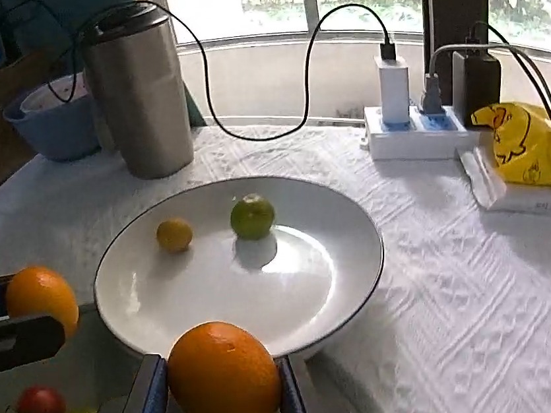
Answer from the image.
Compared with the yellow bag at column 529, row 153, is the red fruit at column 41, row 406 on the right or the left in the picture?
Left.
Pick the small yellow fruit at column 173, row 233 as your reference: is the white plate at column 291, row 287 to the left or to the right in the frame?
Right.
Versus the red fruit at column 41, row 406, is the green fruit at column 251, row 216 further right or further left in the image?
Right.
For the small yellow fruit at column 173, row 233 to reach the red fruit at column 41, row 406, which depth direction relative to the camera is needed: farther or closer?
Closer.
